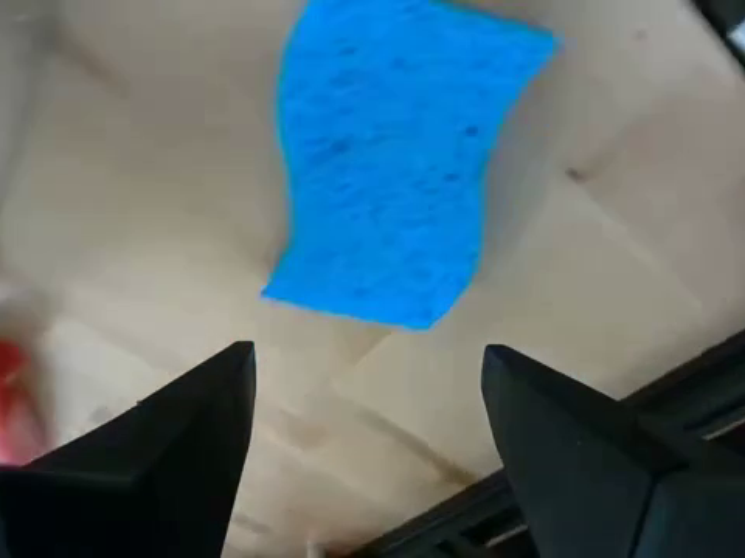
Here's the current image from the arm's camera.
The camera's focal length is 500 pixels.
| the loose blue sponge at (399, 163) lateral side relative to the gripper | Right |
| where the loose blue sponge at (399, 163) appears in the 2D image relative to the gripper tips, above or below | Above |
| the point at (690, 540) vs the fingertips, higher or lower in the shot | Lower |
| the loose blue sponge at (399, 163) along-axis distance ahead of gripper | 6.3 centimeters |
